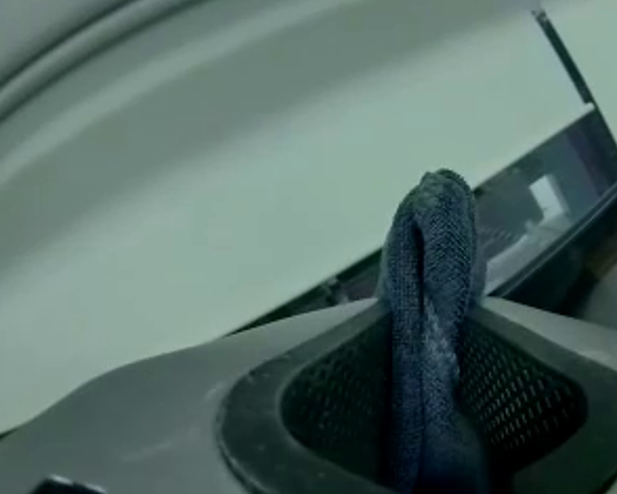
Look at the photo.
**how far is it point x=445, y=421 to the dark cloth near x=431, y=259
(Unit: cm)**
5.7 cm

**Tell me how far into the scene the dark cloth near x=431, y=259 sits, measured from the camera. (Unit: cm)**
9.7 cm.

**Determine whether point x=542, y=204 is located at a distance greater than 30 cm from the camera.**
Yes

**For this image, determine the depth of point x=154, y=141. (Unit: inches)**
21.8 in.

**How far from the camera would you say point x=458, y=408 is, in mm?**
The depth is 104 mm.

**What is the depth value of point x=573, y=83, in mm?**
467 mm or so.

